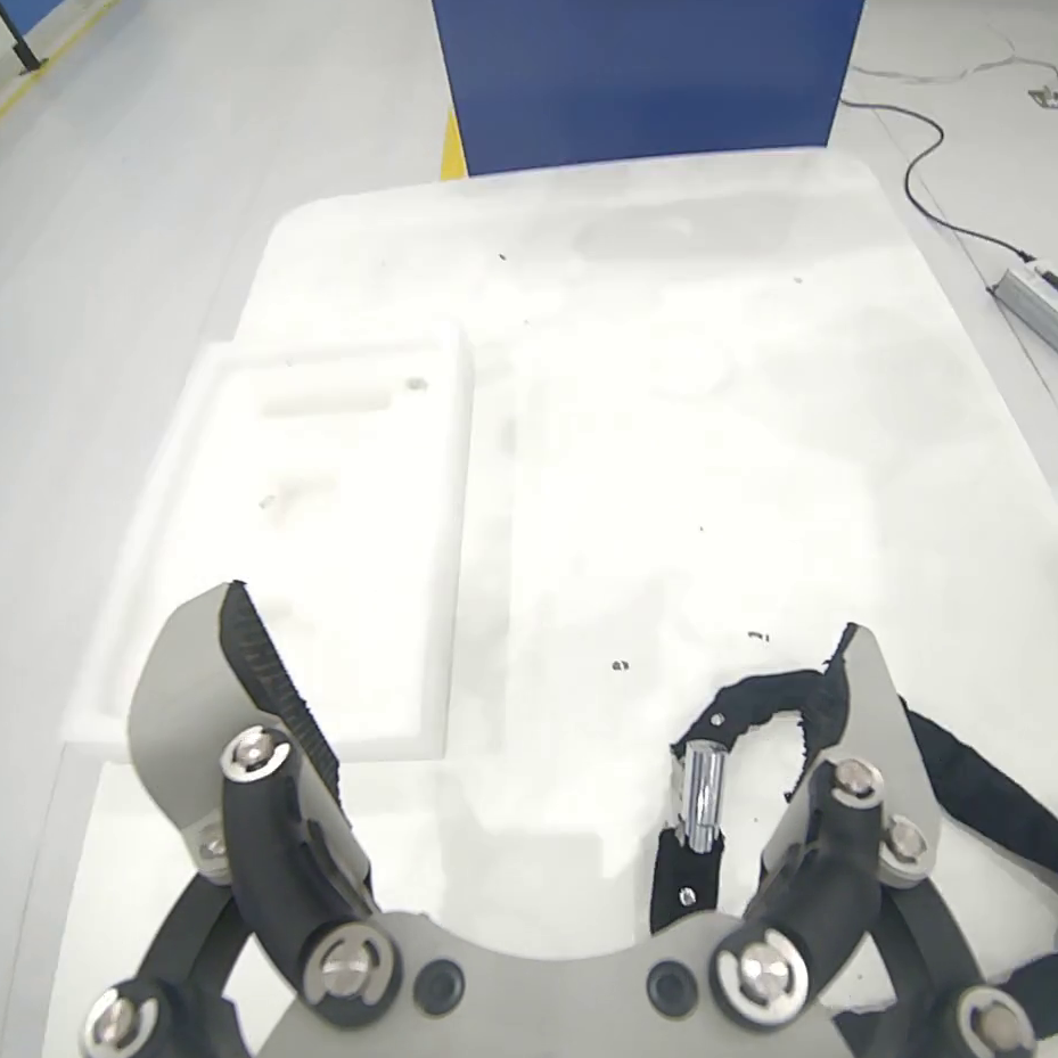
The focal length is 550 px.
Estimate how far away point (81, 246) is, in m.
1.625
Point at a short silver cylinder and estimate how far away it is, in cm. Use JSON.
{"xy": [704, 763], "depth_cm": 24.3}
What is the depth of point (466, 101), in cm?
54.0
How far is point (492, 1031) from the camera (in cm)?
5.5
